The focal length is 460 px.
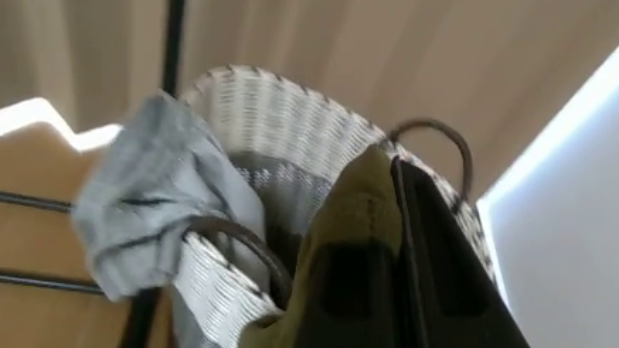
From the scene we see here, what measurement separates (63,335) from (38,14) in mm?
538

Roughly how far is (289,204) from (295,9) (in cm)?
34.8

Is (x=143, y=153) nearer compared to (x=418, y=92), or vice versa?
(x=143, y=153)

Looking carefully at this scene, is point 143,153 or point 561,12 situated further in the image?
point 561,12

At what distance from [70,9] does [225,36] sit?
257 millimetres

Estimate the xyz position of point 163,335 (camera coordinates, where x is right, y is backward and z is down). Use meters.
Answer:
(-0.237, -0.764, 0.265)

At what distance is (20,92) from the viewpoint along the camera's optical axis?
3.093 ft

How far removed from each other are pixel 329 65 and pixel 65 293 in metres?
0.614

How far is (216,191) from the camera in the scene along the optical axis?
1.414 feet

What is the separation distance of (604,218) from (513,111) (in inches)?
12.38

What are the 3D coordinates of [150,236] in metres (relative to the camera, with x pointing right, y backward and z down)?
(-0.143, -0.429, 0.057)

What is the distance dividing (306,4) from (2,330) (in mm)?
707

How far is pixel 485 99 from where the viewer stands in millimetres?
965

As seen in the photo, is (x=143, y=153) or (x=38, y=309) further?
(x=38, y=309)

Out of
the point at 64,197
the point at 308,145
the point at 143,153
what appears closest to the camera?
the point at 143,153

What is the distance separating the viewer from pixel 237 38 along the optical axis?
87.2cm

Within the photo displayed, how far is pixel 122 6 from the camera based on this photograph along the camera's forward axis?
81.7 centimetres

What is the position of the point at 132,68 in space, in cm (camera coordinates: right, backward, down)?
(-33.4, -91.5, -20.0)

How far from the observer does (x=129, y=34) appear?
0.859 metres

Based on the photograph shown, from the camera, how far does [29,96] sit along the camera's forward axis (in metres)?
0.952

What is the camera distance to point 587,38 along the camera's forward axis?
0.821 metres

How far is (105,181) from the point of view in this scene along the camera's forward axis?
0.398 m

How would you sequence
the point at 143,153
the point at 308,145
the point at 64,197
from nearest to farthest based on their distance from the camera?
1. the point at 143,153
2. the point at 308,145
3. the point at 64,197
